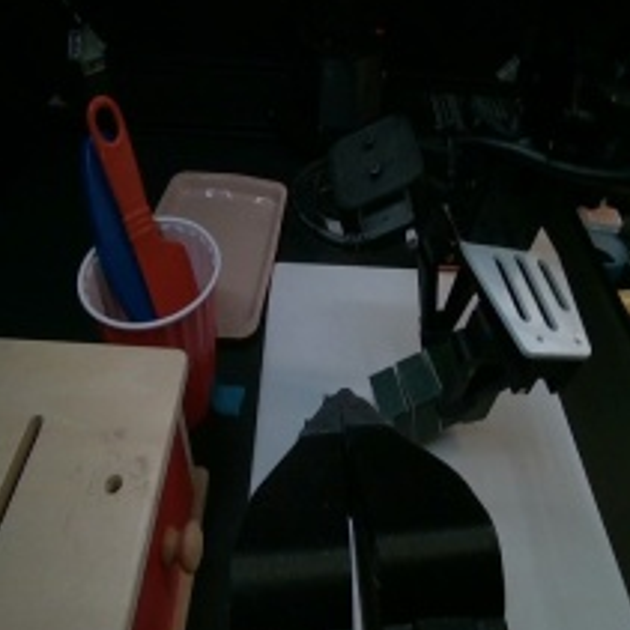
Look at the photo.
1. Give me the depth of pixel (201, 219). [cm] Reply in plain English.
Pixel (201, 219) has a depth from the camera of 51.0 centimetres.
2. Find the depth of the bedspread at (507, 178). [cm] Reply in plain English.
I'd need a view that shows the bedspread, and this one doesn't.
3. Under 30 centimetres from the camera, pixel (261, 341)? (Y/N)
N
